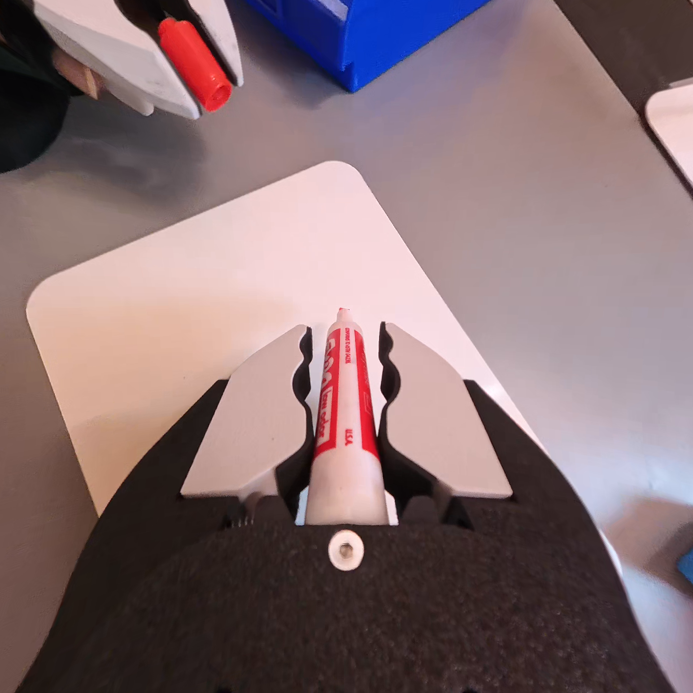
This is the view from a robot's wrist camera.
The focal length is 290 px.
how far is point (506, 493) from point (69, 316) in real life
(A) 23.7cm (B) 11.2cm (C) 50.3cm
A
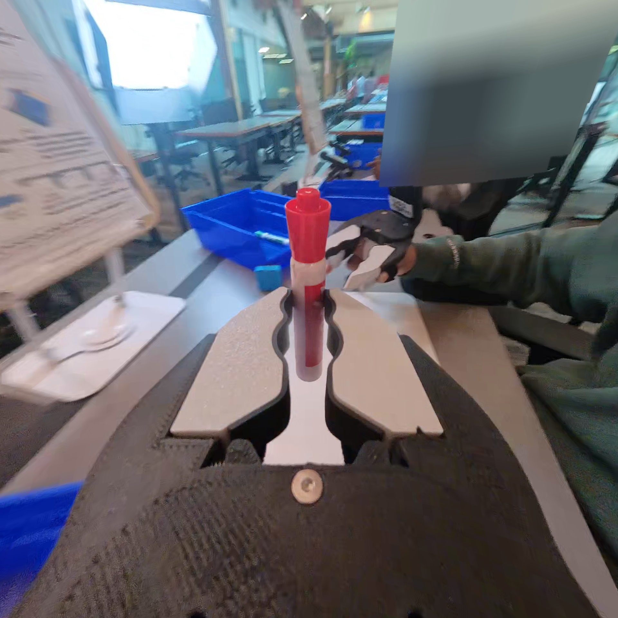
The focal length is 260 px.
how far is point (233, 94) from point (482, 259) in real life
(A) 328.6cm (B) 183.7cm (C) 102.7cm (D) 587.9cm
D
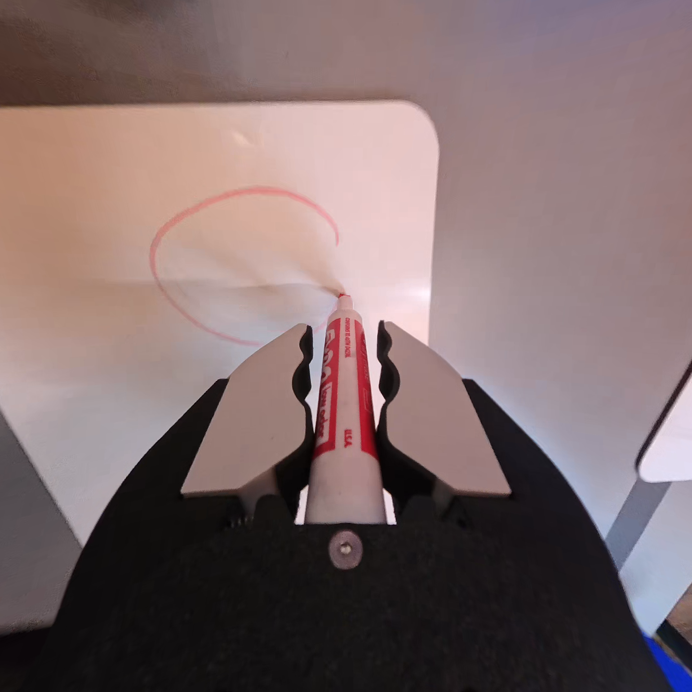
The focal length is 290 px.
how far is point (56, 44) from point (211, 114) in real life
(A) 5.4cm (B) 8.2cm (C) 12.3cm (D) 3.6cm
A
